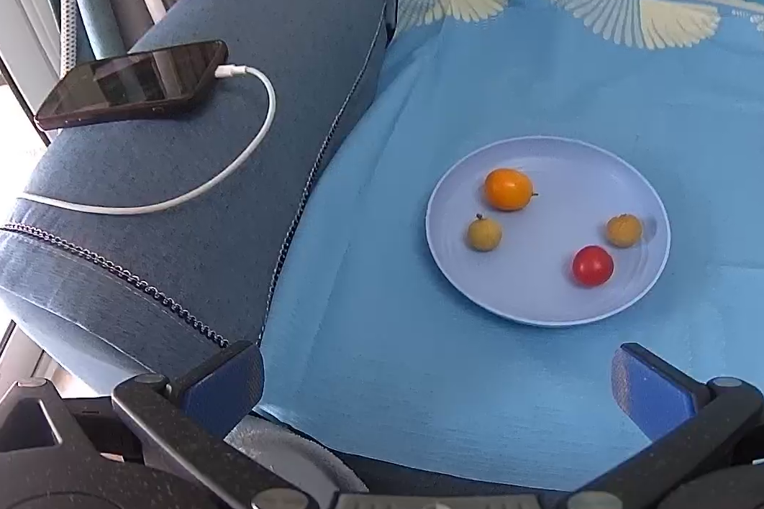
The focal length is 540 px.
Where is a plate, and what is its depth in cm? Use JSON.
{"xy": [528, 306], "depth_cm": 37.2}
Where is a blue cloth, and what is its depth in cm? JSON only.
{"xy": [706, 313], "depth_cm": 36.2}
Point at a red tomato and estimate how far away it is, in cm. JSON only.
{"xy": [593, 265], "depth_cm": 37.1}
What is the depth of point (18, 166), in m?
0.861
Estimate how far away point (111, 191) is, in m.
0.275
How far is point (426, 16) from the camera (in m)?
0.640
